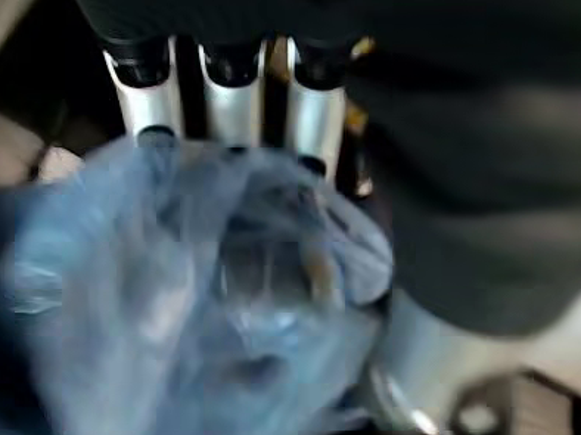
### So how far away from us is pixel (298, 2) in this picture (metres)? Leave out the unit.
0.069

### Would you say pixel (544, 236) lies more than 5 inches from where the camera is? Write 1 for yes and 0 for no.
0

